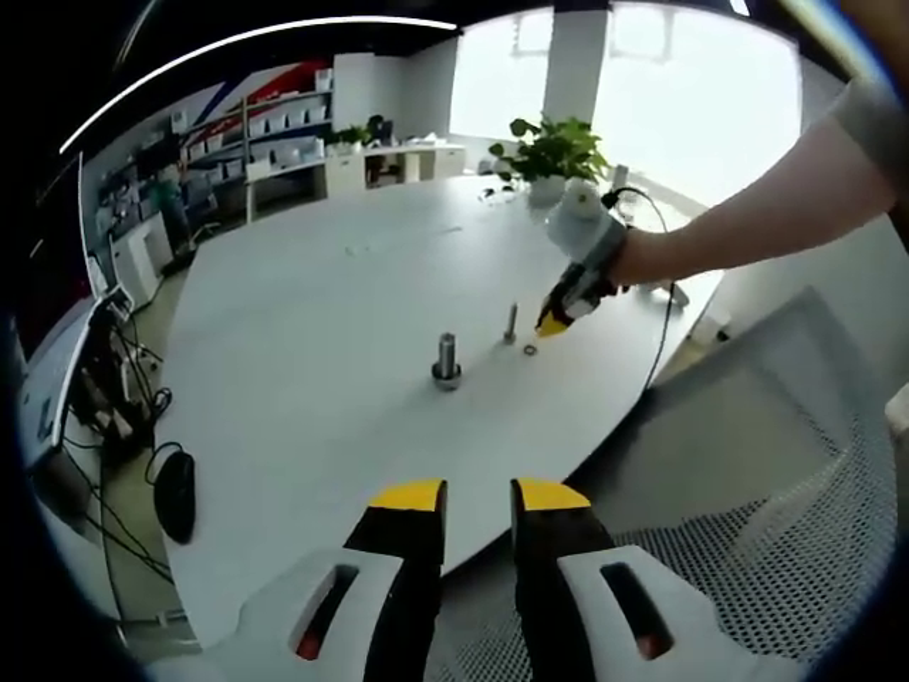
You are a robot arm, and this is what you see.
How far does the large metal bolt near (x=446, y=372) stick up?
Its top is 6.5 centimeters up.
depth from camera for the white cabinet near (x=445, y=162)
Maybe 286.4 centimeters.
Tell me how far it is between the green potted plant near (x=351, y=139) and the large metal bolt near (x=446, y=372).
Roughly 352.9 centimeters.
